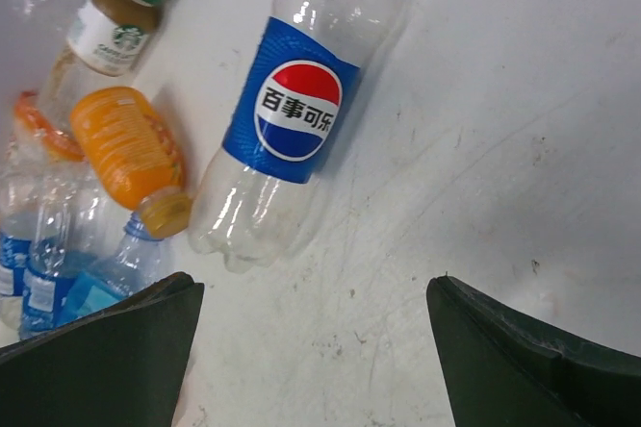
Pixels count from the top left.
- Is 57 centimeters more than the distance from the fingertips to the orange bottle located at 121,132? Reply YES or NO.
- YES
